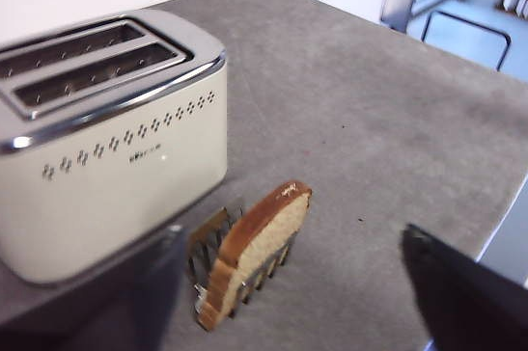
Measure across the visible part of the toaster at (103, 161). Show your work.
Physical size: about 24.5 cm
Edges: (103, 18), (103, 257)
Size in pixels = 257 - 18 = 239 px
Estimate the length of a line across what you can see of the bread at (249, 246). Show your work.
Physical size: about 13.6 cm
Edges: (200, 306), (302, 183)
Size in pixels = sqrt((302 - 200)^2 + (306 - 183)^2) = 160 px
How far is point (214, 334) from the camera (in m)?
0.40
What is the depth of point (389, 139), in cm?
65.2
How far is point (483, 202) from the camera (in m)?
0.57
